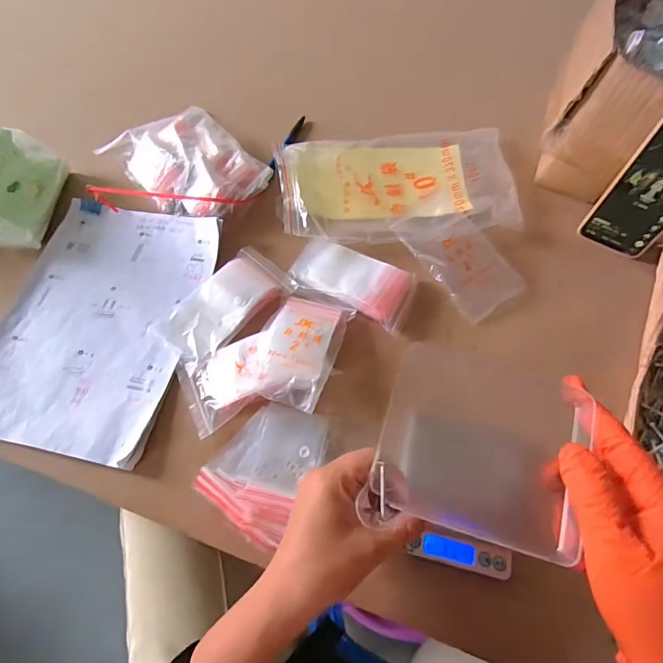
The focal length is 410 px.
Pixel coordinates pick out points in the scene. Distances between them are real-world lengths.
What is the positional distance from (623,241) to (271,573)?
0.527m

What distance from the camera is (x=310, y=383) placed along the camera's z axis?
0.400 meters

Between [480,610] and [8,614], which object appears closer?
[480,610]

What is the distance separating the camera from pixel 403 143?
575mm

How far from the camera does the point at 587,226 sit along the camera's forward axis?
1.674 feet

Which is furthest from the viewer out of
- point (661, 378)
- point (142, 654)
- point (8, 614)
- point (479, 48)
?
point (8, 614)

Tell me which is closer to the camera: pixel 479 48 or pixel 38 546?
pixel 479 48

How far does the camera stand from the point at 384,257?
1.645 feet

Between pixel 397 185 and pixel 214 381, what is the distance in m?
0.358

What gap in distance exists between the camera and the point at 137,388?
43.1 cm

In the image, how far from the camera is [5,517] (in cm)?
107.8

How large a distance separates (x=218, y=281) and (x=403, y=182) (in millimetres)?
289

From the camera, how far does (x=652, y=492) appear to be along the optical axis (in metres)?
0.239

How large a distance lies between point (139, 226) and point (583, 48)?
60.9 cm

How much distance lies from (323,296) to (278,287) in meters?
0.053

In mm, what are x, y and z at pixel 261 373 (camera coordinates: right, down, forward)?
(-70, 42, 412)

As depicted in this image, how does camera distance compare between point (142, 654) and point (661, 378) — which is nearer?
point (142, 654)

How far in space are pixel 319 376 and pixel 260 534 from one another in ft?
0.497

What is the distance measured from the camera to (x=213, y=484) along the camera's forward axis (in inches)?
15.17

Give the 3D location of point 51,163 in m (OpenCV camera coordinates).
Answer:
(-0.355, -0.214, 0.523)

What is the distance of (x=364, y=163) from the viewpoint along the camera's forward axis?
0.566 meters

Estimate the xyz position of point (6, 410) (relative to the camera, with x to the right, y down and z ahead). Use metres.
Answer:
(-0.331, 0.080, 0.419)

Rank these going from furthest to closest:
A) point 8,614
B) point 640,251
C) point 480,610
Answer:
point 8,614, point 640,251, point 480,610
